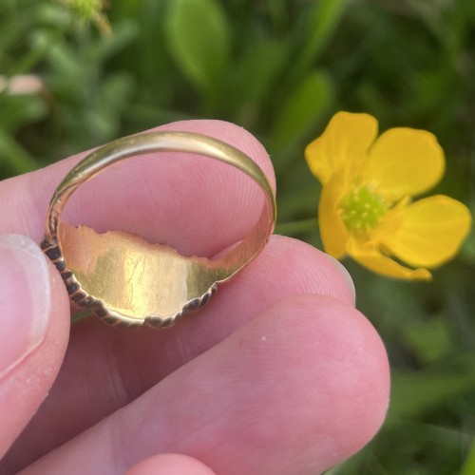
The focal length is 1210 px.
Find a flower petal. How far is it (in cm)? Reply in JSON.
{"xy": [430, 231], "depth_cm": 13.9}
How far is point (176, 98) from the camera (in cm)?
17.9
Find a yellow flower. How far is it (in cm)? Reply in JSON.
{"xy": [385, 198], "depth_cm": 14.1}
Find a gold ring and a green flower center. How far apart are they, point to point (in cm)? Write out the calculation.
Gold ring: at (138, 261), depth: about 12.4 cm
Green flower center: at (362, 209), depth: about 13.7 cm
Difference across the image: about 2.5 cm
Depth difference = 13.7 - 12.4 = 1.3 cm
Distance = sqrt(difference across the image^2 + depth difference^2) = sqrt(2.5^2 + 1.3^2) = 2.8 cm
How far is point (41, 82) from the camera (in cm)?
16.3
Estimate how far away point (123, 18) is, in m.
0.165
